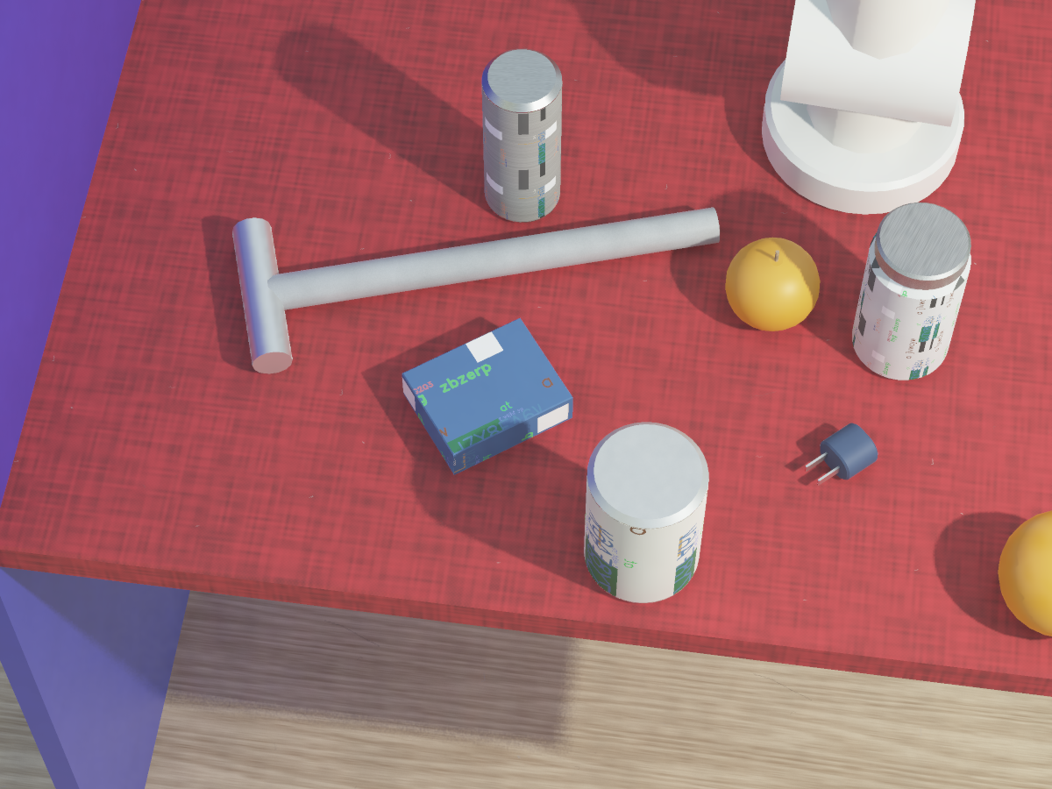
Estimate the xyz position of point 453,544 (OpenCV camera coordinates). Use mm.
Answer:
(-47, 97, 1613)

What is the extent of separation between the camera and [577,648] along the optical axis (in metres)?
2.258

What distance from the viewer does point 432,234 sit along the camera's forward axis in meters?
1.738

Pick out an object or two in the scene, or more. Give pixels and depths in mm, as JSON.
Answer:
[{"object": "hammer", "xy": [434, 268], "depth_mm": 1695}, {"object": "plug", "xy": [846, 452], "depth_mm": 1620}]

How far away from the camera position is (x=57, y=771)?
1.916 meters

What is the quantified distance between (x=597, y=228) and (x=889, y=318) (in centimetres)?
21.9

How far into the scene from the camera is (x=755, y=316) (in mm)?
1663

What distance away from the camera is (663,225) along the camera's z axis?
5.611 ft

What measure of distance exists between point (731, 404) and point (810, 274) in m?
0.101

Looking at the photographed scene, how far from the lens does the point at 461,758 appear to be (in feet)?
7.228

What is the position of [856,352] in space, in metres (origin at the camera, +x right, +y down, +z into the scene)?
(0.222, -0.028, 1.680)

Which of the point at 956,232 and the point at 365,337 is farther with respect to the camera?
the point at 365,337

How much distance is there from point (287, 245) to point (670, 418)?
29.6cm

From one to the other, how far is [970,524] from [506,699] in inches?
27.94

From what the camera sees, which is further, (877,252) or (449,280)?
(449,280)

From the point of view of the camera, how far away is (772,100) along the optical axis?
175.3cm

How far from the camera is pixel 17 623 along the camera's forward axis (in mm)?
1705
